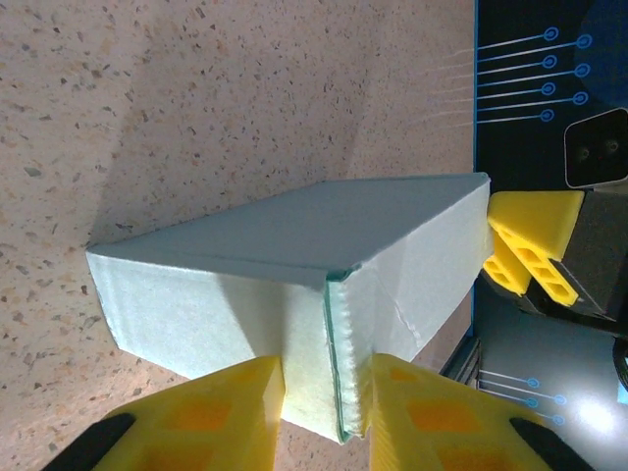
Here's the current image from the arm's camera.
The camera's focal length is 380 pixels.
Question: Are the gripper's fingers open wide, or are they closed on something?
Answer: The near gripper's fingers are closed on the edge of a pale box.

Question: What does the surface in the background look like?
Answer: It is a pinkish-beige surface with dark speckles, like terrazzo or stone.

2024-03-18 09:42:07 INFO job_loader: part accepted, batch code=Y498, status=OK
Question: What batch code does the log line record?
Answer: The log line records batch code Y498.

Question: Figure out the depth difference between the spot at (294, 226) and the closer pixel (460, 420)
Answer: ~0.068 m.

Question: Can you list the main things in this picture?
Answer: Pale box, yellow gripper fingers, speckled surface, dark panel with blue circuit-like lines

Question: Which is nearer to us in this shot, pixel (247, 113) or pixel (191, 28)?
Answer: Pixel (191, 28).

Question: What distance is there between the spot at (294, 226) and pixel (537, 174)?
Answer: ~0.562 m.

